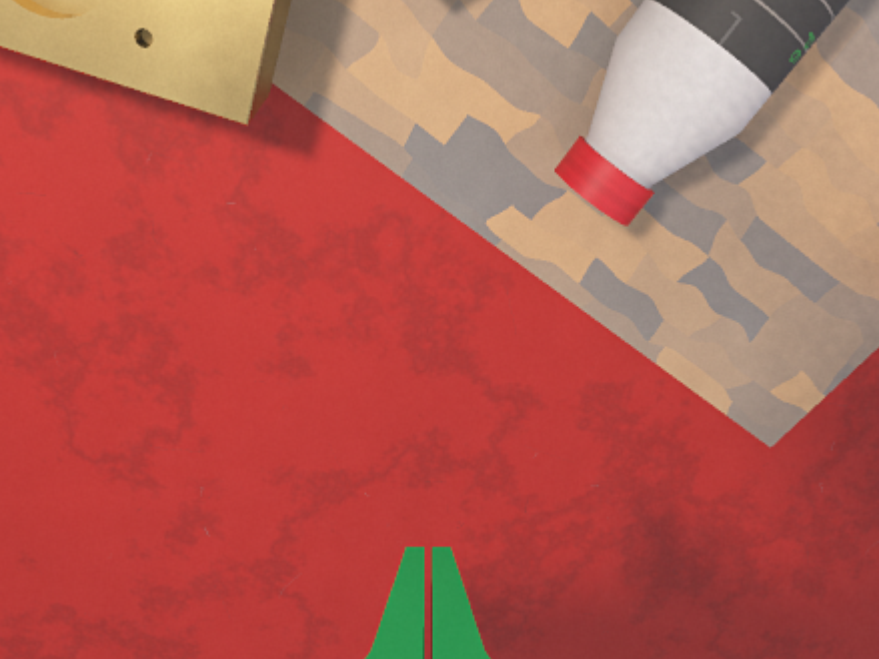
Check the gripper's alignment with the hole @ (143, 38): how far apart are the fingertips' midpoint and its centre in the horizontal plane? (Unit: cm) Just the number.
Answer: 9
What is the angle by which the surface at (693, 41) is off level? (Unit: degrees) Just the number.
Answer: 30
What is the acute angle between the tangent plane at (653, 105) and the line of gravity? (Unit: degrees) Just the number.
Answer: 57
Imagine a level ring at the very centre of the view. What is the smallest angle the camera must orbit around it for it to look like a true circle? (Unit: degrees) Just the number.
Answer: 25
